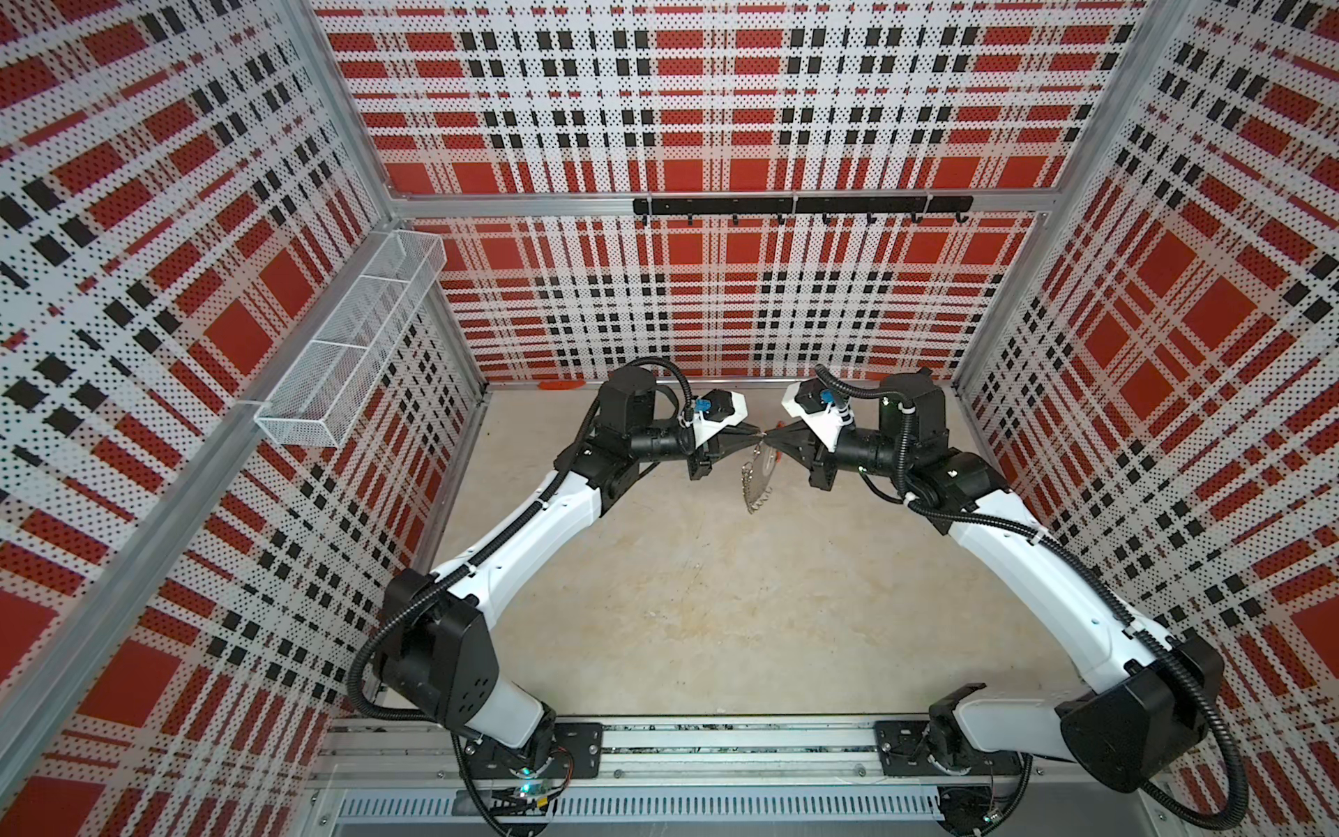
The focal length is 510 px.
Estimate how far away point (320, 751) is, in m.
0.76
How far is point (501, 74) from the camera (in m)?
0.78
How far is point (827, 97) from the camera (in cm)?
80.8
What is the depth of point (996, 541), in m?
0.49
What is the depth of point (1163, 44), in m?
0.73
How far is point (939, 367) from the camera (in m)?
1.25
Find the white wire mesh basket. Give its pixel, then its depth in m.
(325, 391), 0.710 m
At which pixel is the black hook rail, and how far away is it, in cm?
(781, 207), 91.3 cm
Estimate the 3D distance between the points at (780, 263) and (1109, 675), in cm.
86.1
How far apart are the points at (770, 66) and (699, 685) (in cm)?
97.1
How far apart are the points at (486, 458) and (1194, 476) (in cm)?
121.4
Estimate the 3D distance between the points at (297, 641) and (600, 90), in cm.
92.7
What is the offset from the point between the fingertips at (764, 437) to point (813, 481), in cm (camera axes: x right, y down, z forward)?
5.6, 5.6, -5.1
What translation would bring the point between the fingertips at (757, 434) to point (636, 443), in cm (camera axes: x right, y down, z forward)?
-16.1, 1.1, -6.8
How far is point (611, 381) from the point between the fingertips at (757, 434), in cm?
22.6
